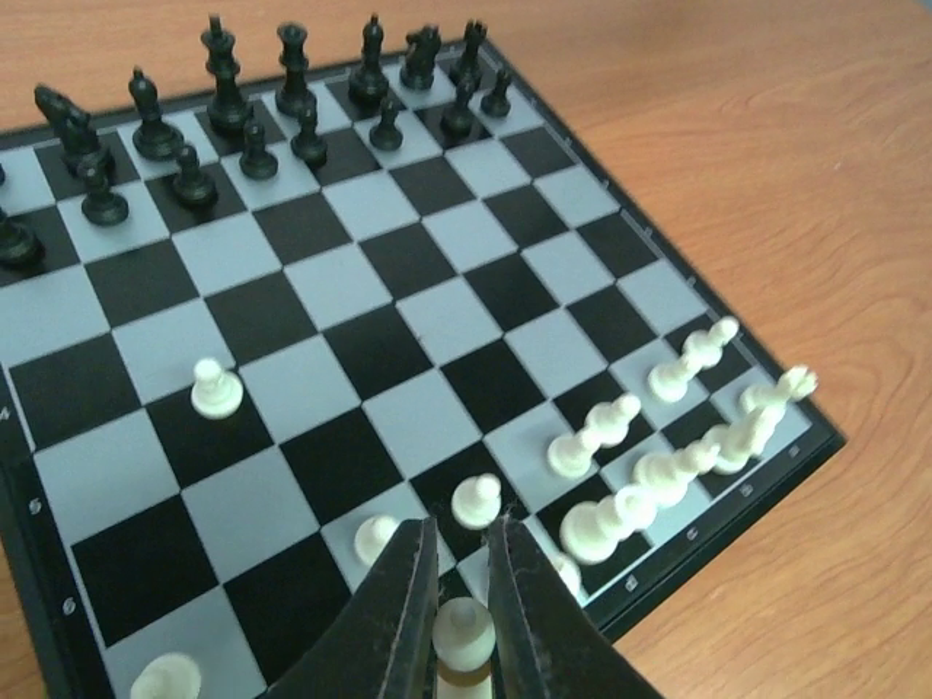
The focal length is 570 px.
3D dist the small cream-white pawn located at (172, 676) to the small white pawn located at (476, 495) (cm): 9.6
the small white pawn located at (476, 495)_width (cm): 1.6
